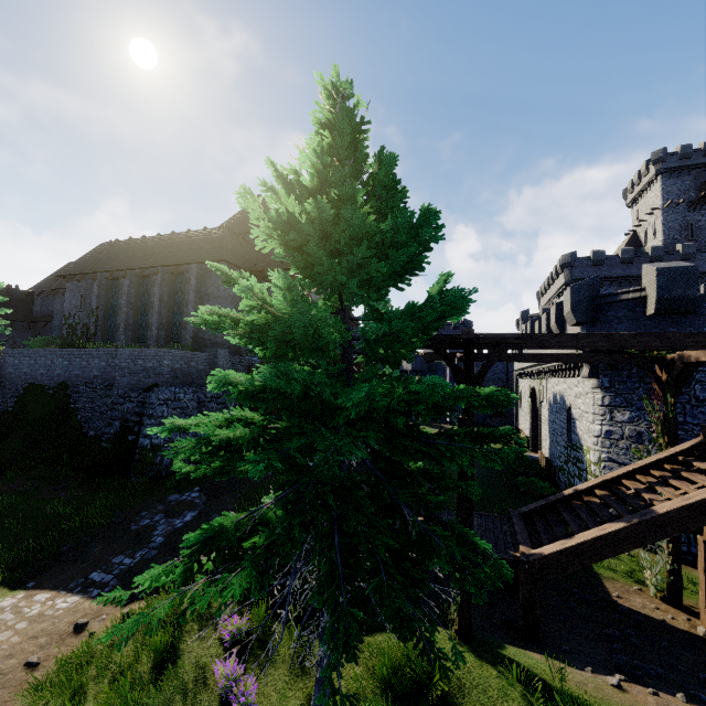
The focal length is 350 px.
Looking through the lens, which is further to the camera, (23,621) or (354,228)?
(23,621)

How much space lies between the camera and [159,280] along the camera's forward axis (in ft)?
78.5

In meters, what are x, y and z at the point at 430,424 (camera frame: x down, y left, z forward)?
(10.67, -11.66, 52.94)

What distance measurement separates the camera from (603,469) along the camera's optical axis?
16297mm

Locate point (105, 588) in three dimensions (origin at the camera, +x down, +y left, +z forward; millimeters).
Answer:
(6594, 6933, 9883)

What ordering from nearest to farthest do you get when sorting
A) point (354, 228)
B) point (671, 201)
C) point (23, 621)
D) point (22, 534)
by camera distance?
point (354, 228), point (23, 621), point (22, 534), point (671, 201)

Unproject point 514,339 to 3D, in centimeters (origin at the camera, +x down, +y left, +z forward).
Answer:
(-30, -353, 771)

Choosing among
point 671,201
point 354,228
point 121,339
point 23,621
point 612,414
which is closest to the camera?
point 354,228

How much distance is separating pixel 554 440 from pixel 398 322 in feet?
84.1

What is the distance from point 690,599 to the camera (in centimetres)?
1141

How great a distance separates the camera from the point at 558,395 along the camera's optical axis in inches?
950

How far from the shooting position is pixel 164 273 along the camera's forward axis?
79.2ft

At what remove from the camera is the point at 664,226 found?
47.8 m

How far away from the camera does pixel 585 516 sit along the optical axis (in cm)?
940

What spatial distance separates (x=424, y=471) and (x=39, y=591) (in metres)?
11.8

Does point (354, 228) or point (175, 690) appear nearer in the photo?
point (354, 228)

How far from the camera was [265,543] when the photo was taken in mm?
3615

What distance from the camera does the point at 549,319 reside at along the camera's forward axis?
2339cm

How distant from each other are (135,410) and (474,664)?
1745 cm

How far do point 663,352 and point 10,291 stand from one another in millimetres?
47062

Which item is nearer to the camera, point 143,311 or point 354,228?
point 354,228

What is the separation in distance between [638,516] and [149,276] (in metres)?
28.0

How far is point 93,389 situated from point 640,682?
23.6 m
